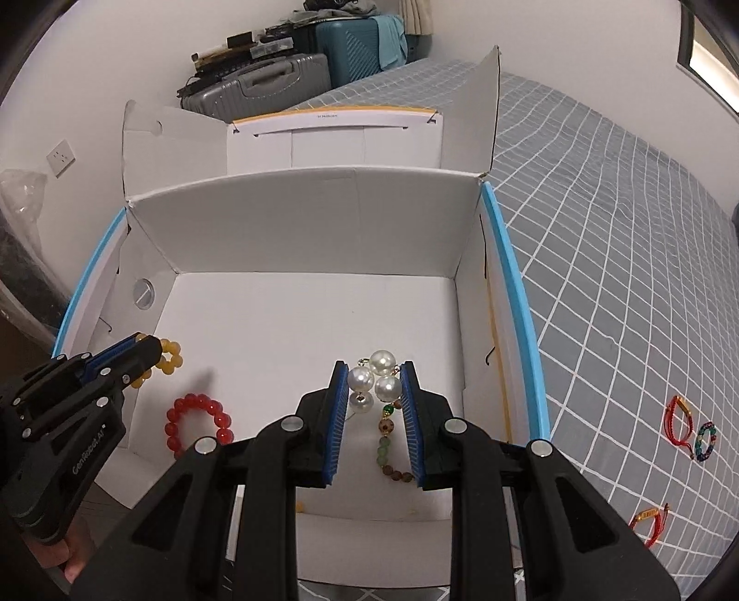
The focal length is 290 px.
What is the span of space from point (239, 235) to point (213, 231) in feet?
0.093

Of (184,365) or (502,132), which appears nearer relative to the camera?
(184,365)

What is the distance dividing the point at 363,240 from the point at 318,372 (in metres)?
0.119

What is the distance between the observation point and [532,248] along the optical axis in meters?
0.312

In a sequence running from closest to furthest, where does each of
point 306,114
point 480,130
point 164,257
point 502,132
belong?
point 480,130 < point 164,257 < point 306,114 < point 502,132

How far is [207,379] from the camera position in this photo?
0.224 m

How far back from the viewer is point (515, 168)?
0.434 metres

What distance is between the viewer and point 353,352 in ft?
0.787

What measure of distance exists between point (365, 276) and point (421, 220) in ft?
0.286

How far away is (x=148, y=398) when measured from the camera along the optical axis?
0.690ft

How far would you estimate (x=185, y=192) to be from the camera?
7.58 inches

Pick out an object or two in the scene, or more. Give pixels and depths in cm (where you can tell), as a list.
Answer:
- grey checked bedspread (624, 231)
- open white cardboard box (300, 222): 22.7 cm
- yellow bead bracelet (170, 361)
- red bead bracelet (199, 421)
- multicoloured bead ring (705, 442)

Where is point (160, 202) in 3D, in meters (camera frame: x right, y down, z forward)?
(-0.203, -0.093, 0.198)

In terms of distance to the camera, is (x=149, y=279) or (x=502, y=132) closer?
(x=149, y=279)

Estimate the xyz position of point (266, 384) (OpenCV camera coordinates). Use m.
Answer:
(-0.095, 0.071, 0.224)

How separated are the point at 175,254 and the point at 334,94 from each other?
675mm

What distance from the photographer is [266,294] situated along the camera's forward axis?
0.272 m

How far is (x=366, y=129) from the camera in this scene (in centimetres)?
36.6
